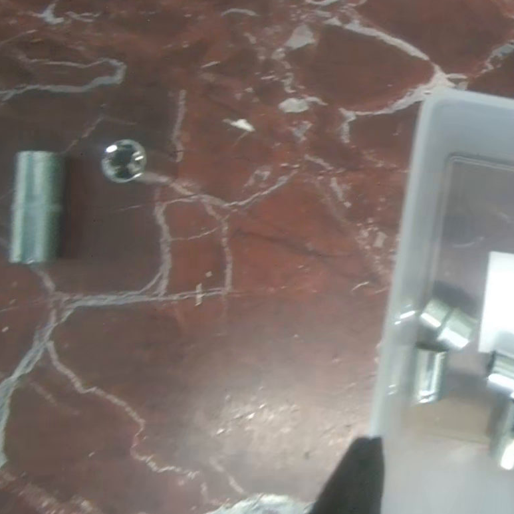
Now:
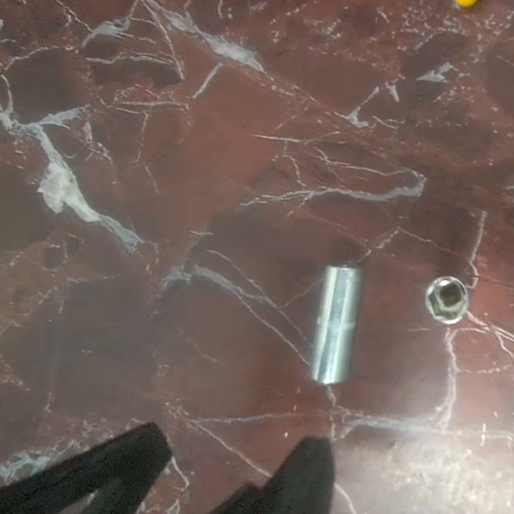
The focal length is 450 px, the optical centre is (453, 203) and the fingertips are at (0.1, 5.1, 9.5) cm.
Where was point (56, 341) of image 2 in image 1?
out of view
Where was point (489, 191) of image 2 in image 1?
[186, 71]
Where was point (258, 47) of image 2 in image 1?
out of view
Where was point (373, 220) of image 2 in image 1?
[75, 111]
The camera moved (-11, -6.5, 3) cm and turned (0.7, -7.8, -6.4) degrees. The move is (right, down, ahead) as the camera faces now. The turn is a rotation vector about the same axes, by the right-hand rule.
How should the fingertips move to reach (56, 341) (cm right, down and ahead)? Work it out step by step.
Same point in image 1: out of view, so can't triangulate
Estimated depth: about 22.9 cm
Right of the camera: about -20.2 cm
Down from the camera: about 6.6 cm
From the fingertips = (right, down, depth) - fingertips = (-20.2, 6.6, 22.9) - (0.1, 5.1, 9.5) = (-20.3, 1.5, 13.4) cm
Between the fingers? no
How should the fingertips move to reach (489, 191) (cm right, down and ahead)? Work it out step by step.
Same point in image 1: (186, 71)
Lens distortion: small
Corrected for the turn = (186, 71) rotated by (-0.7, 7.8, 6.4) degrees = (278, 62)
Disparity in x = 278 - 489 = -211 px
Pixels from centre = 278 - 453 = -175 px
Depth = (focal length * move right - pixels from centre * move ahead) / disparity = (450 * (-11) - (-175) * 3) / (-211) = (-4950 - (-525)) / (-211) = -4425 / (-211) = 21.0 cm
Right of the camera = (x - centre x) * depth / focal length = (489 - 453) * 21.0 / 450 = 1.7 cm
Down from the camera = (y - centre y) * depth / focal length = (191 - 203) * 21.0 / 450 = -0.6 cm
From the fingertips = (right, down, depth) - fingertips = (1.7, -0.6, 21.0) - (0.1, 5.1, 9.5) = (1.6, -5.7, 11.5) cm
Between the fingers? no
